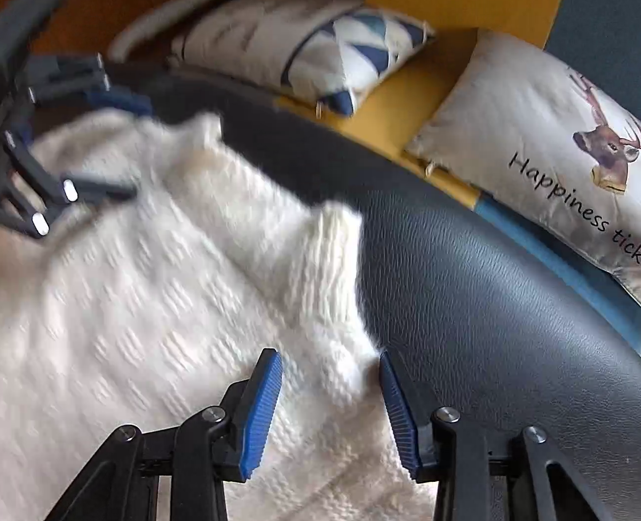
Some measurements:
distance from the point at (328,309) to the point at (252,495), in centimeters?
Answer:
9 centimeters
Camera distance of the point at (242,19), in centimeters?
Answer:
45 centimeters
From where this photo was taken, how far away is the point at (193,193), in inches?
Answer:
6 inches
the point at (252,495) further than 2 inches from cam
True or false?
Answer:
true
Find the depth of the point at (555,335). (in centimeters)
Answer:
12 centimeters
